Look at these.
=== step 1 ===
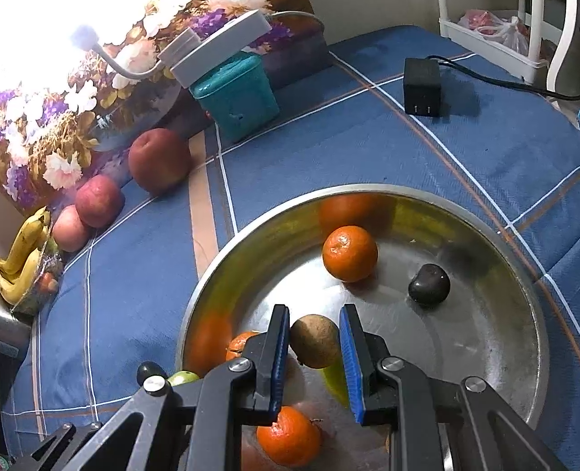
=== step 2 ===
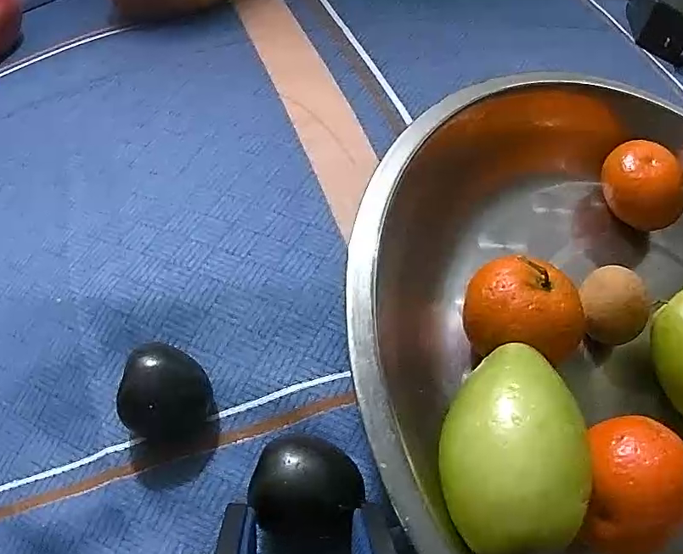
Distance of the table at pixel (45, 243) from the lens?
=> 6.8 inches.
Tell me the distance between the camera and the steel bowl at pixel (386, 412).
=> 4.5 inches.
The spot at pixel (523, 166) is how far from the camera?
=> 7.7 inches.
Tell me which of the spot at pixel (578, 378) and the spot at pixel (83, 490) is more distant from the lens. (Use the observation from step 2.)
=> The spot at pixel (578, 378).
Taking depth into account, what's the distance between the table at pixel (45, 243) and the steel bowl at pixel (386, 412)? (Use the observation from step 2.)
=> 5.5 inches.
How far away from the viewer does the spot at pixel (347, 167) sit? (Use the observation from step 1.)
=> 9.4 inches.
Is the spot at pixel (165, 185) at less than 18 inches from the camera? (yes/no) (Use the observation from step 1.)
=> Yes.
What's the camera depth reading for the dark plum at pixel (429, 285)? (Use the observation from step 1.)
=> 5.9 inches.
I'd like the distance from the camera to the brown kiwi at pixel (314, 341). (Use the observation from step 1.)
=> 4.6 inches.
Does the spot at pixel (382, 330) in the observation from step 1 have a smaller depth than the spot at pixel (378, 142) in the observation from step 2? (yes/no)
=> Yes.
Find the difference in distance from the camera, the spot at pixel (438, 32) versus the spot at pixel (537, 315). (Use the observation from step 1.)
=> 10.8 inches.
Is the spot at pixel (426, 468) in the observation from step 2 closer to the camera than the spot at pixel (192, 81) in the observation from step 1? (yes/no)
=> Yes.
